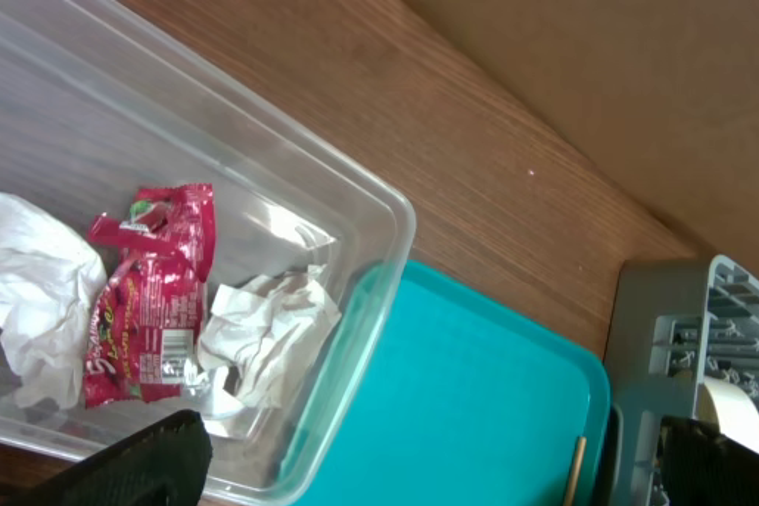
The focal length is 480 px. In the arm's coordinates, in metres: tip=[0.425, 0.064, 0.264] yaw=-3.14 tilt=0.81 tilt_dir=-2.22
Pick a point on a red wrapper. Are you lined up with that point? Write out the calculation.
Red wrapper: at (149, 314)
Where the gripper would land, going straight down: (226, 370)
Error right in the image: about -0.045 m
Error up in the image: about 0.032 m
Image right, in the arm's axes = (cos(yaw), sin(yaw)) = (cos(-3.14), sin(-3.14)) = (-1.000, -0.002)
Image up, in the arm's axes = (-sin(yaw), cos(yaw)) = (0.002, -1.000)
Move = error right * image right + error up * image up = -0.045 * (-1.000, -0.002) + 0.032 * (0.002, -1.000) = (0.045, -0.032) m
Target = tip + move = (0.425, 0.064) + (0.045, -0.032) = (0.470, 0.032) m
Length of the move = sqrt(0.045^2 + (-0.032)^2) = 0.055 m
Lined up (within 0.02 m)? 0.055 >= 0.02, so no
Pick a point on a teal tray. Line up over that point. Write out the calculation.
Teal tray: at (484, 393)
Where the gripper would land, going straight down: (226, 370)
Error right in the image: about 0.220 m
Error up in the image: about -0.025 m
Image right, in the arm's axes = (cos(yaw), sin(yaw)) = (cos(-3.14), sin(-3.14)) = (-1.000, -0.002)
Image up, in the arm's axes = (-sin(yaw), cos(yaw)) = (0.002, -1.000)
Move = error right * image right + error up * image up = 0.220 * (-1.000, -0.002) + (-0.025) * (0.002, -1.000) = (-0.220, 0.025) m
Target = tip + move = (0.425, 0.064) + (-0.220, 0.025) = (0.205, 0.089) m
Length of the move = sqrt((-0.220)^2 + 0.025^2) = 0.221 m
Lined up before moving (within 0.02 m)? 0.221 >= 0.02, so no
